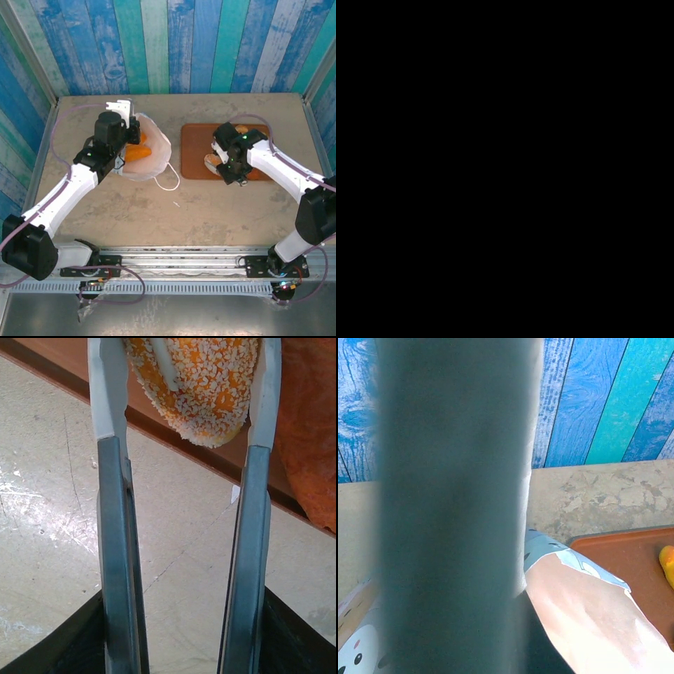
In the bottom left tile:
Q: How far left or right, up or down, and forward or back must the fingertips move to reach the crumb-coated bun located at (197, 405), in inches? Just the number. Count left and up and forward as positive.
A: (-0.2, 2.1, 2.7)
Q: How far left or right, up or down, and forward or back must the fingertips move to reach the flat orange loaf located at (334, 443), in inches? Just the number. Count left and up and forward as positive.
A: (-3.0, 1.4, 2.7)
